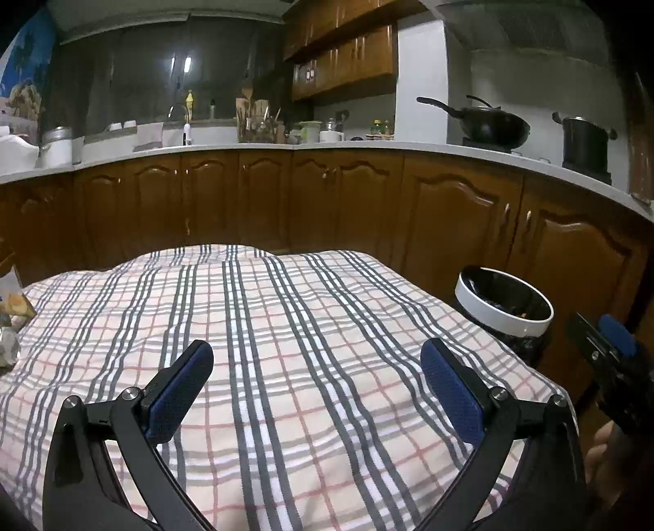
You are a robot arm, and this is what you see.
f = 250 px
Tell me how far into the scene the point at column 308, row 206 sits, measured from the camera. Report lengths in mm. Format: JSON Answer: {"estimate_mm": 1469}
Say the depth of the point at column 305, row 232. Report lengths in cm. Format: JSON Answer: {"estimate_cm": 156.1}
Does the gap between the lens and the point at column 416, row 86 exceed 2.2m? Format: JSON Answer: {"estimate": false}
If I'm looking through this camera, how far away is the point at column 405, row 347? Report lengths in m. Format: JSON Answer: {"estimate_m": 0.268}
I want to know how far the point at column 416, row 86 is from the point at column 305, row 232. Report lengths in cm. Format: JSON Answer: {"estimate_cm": 108.6}
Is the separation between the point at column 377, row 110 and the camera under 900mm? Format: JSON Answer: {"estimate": false}
